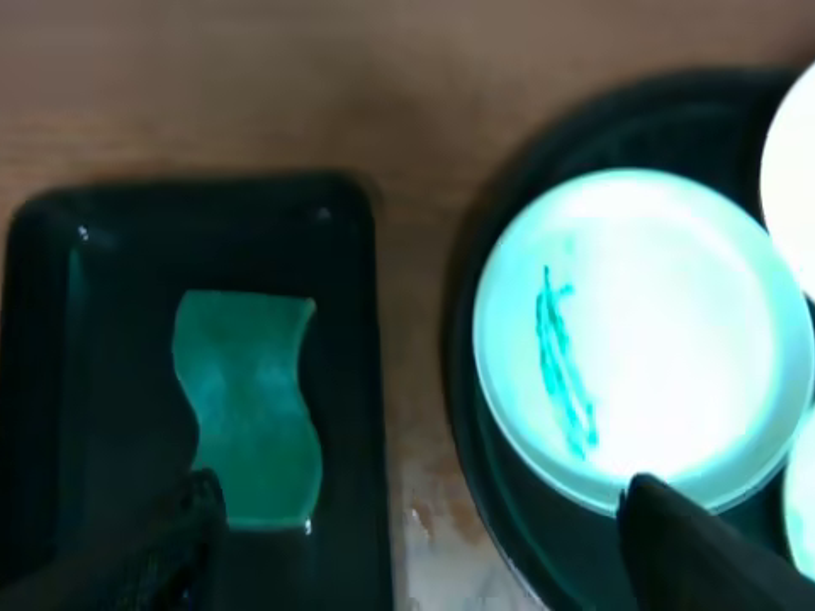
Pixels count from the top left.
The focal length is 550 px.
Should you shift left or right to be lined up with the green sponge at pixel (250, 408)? For the green sponge at pixel (250, 408), it's left.
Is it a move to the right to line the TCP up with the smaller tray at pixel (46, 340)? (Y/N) N
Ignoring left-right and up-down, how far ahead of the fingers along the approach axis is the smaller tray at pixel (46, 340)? About 7.4 in along the axis.
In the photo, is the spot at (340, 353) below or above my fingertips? In the photo, the spot at (340, 353) is above the fingertips.
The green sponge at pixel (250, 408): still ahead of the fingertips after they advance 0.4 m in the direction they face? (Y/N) N
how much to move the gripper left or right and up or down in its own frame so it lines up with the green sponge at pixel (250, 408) You'd move 3.4 in left and 3.8 in down.
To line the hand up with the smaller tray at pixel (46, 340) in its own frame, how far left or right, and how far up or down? Move 8.0 in left and 3.0 in down.
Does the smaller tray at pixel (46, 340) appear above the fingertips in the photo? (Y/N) Y.
